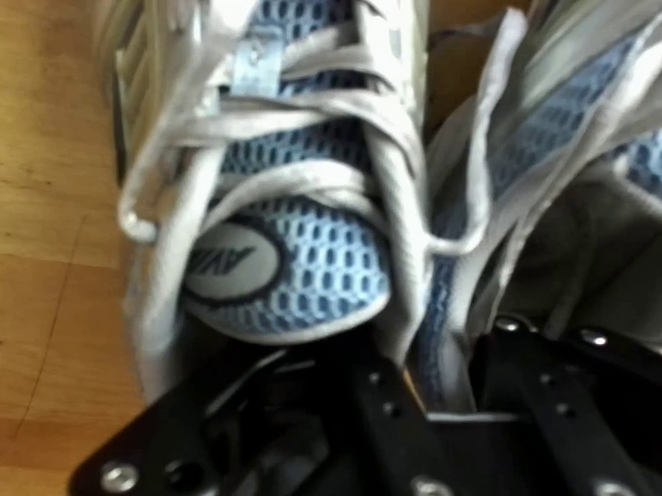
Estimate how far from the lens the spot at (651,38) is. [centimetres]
9.6 cm
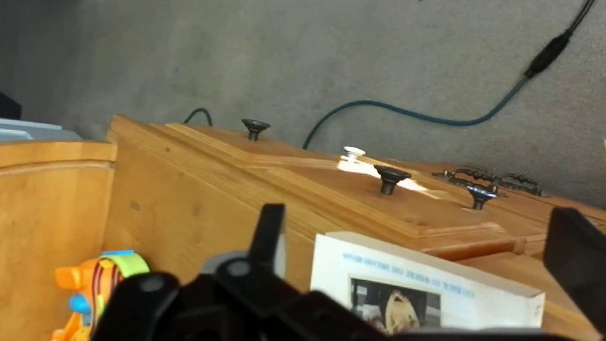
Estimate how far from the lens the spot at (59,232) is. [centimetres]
47.6 cm
